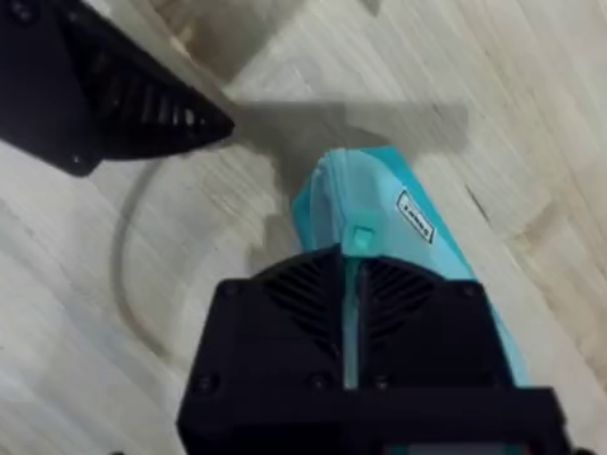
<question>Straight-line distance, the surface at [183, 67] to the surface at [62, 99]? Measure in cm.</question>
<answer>Just about 14.2 cm.</answer>
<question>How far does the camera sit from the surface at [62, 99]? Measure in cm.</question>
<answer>It's roughly 14.2 cm from the lens.</answer>
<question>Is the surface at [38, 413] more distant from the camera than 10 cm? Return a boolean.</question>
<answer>true</answer>
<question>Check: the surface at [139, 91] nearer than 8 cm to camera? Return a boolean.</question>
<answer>false</answer>
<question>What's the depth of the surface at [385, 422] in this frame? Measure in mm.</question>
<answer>Depth: 105 mm.</answer>
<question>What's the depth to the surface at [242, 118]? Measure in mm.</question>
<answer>It's roughly 281 mm from the lens.</answer>
